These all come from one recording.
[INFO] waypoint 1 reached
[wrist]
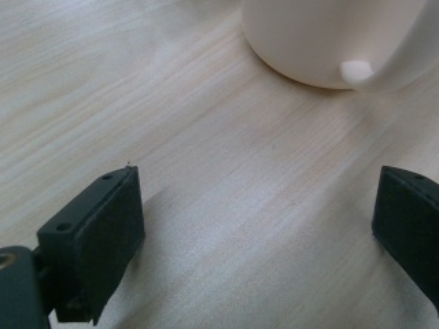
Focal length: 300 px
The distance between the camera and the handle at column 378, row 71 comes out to 8.6 cm.
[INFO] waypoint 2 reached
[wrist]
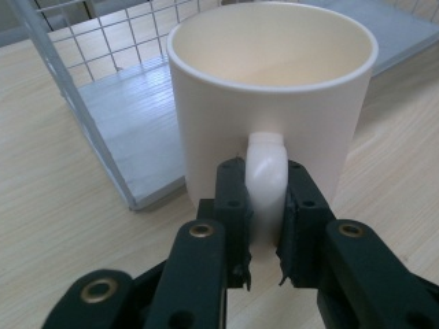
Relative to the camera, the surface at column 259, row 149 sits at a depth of 8.6 cm.
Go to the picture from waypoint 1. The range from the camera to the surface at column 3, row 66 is 14.2 cm.
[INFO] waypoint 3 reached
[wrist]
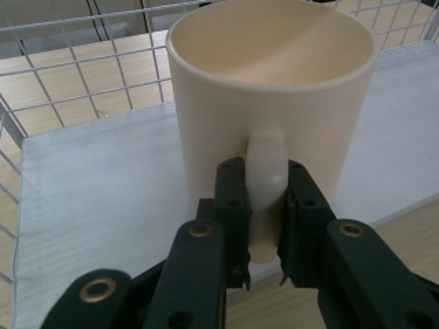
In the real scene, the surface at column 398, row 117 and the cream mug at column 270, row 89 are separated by 19.0 cm, point to point.
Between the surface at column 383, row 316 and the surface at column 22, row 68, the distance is 35.8 cm.
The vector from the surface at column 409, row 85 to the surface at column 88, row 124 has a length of 26.9 cm.
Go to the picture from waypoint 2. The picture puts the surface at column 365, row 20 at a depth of 35.8 cm.
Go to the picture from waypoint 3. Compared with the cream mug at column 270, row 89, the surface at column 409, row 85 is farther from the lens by 17.3 cm.
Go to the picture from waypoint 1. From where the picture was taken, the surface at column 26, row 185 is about 11.2 cm away.
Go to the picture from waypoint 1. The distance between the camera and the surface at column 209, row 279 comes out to 9.5 cm.
